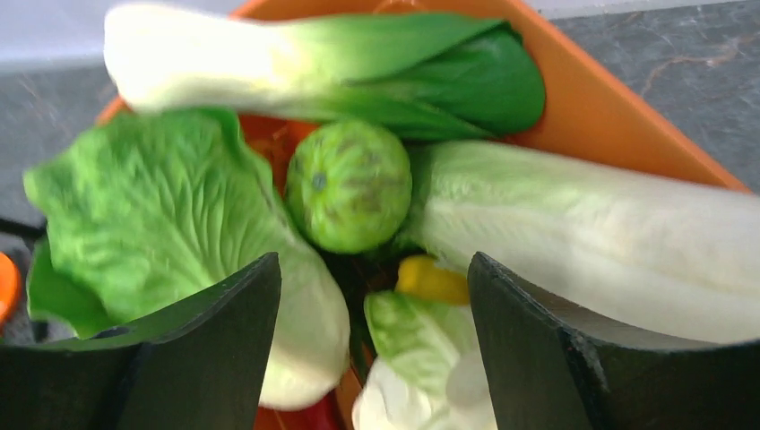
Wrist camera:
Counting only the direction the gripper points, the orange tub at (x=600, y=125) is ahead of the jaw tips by 7.6 centimeters.
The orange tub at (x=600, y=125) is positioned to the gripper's right.
